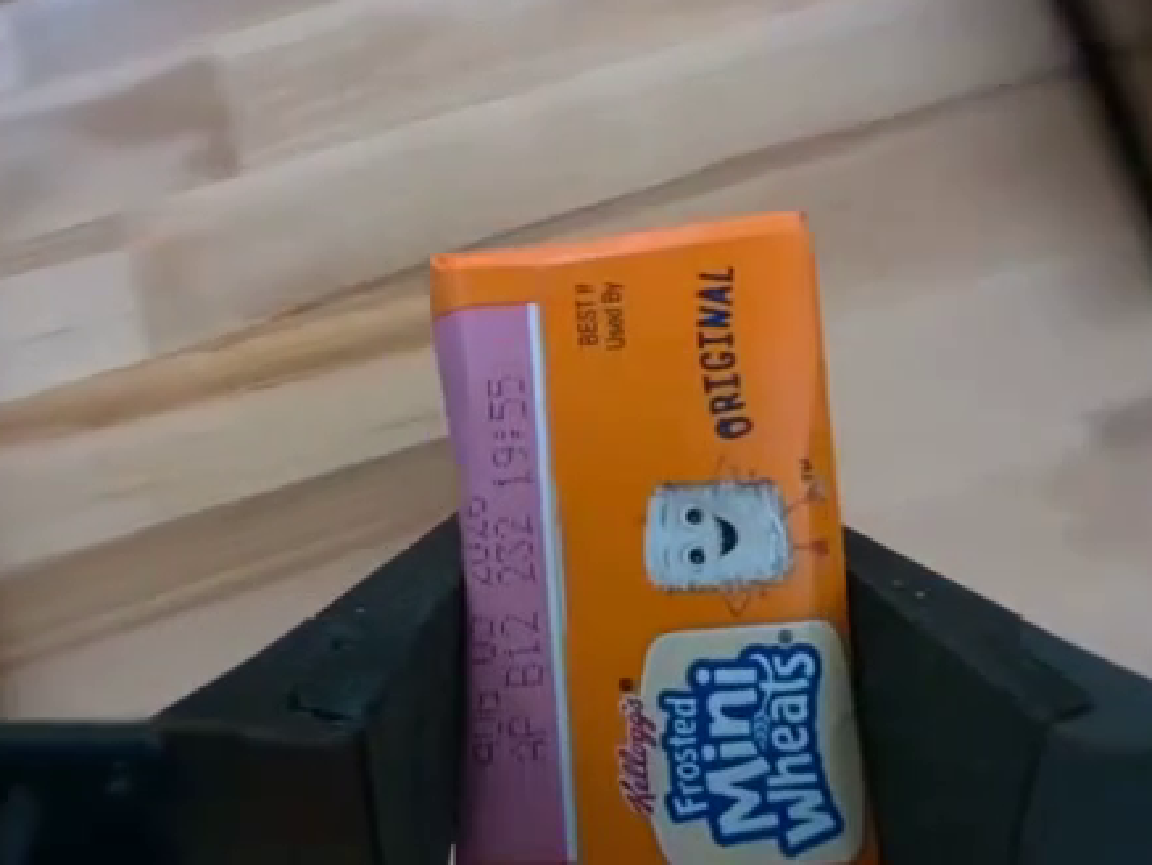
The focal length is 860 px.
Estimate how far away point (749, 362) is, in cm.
8.5
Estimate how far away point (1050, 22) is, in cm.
24.3
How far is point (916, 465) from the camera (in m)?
0.22
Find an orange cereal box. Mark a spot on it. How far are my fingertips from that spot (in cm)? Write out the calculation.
Where the fingertips would meet: at (642, 547), depth ~ 11.0 cm
Orange cereal box: at (665, 750), depth ~ 8.1 cm
Forward = object depth - fingertip depth = 8.1 - 11.0 = -2.9 cm
Right of the fingertips ~ 0.0 cm
Down from the fingertips ~ 1.5 cm
Distance = sqrt(forward**2 + right**2 + down**2) = sqrt((-2.9)**2 + 0.0**2 + 1.5**2) = 3.3 cm
